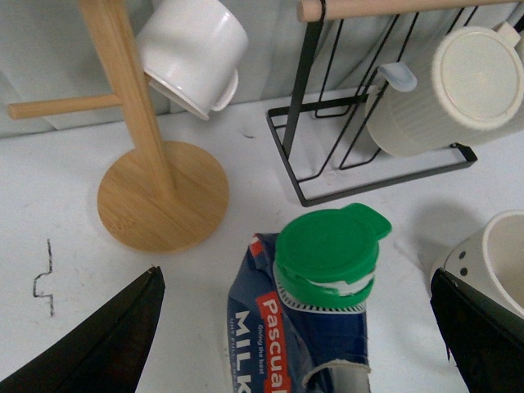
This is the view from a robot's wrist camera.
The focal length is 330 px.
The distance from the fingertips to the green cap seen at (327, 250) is 14 millimeters.
